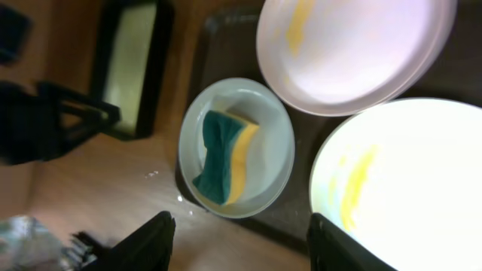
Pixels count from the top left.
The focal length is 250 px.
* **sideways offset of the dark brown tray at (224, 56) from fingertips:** Left 2.4 centimeters
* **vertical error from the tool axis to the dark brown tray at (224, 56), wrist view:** Up 2.3 centimeters
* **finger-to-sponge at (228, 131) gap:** 23.1 centimeters
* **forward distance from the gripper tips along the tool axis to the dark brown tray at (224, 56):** 32.7 centimeters
